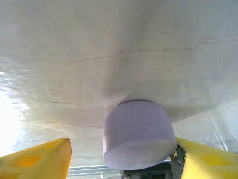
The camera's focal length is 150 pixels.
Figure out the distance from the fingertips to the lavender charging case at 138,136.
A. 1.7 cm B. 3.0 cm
B
